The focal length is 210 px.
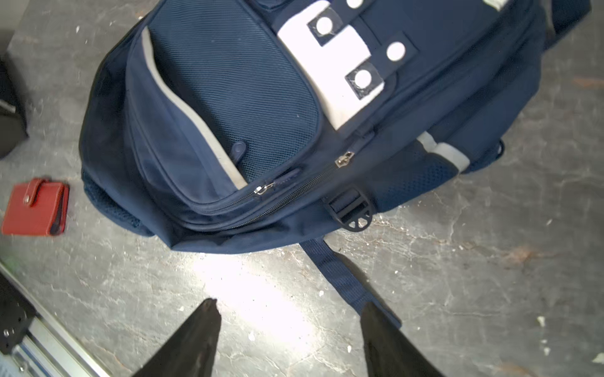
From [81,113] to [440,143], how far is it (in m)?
0.496

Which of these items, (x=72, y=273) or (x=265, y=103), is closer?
(x=265, y=103)

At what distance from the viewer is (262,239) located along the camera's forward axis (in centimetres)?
18.8

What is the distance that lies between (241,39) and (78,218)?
346 millimetres

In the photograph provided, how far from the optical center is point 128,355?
0.281m

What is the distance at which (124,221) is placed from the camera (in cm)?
22.6

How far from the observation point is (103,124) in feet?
0.783

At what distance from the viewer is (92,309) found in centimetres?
30.1

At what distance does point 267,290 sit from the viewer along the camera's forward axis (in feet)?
0.823

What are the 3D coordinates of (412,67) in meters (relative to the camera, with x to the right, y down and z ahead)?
(0.106, -0.098, 0.183)

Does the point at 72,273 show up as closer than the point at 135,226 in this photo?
No

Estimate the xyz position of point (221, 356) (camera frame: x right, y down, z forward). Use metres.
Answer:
(-0.081, 0.190, 0.255)

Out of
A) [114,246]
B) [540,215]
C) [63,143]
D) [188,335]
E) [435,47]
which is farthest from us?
[63,143]

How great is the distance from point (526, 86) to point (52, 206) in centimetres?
57.7

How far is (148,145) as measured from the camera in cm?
21.0

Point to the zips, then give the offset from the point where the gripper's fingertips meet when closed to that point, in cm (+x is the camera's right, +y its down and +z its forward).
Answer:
(343, 159), offset (4.9, -7.4, 9.3)

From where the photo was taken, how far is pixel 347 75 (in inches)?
7.61

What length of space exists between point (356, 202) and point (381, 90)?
9.6cm
